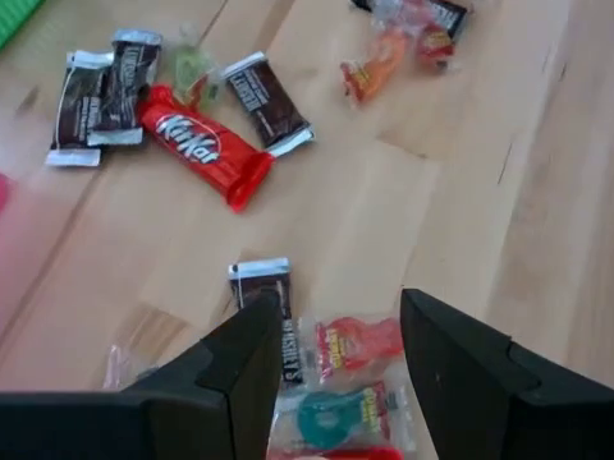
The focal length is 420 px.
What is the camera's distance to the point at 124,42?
0.264 metres

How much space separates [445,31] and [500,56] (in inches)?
1.62

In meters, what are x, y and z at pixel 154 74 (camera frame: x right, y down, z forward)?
(-0.097, -0.099, 0.262)

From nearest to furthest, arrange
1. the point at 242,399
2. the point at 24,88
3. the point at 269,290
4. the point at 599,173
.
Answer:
the point at 242,399 → the point at 269,290 → the point at 599,173 → the point at 24,88

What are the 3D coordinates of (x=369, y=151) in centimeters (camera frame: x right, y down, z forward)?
(3.7, -4.7, 25.0)

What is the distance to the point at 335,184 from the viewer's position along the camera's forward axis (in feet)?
0.796

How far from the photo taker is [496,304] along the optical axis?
0.718 ft

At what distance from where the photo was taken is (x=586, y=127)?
254 millimetres

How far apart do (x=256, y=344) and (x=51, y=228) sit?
0.215m

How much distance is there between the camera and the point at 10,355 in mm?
214

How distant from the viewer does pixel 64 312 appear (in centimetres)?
22.1

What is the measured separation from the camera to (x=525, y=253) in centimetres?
22.8

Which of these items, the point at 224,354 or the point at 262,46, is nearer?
the point at 224,354

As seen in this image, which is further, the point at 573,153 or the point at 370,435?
the point at 573,153

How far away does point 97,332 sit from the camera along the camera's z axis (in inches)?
8.55

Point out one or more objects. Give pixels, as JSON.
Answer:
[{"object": "dark candy", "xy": [264, 284]}]

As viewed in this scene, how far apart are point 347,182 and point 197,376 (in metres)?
0.192

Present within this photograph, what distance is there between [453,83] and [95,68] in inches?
8.99
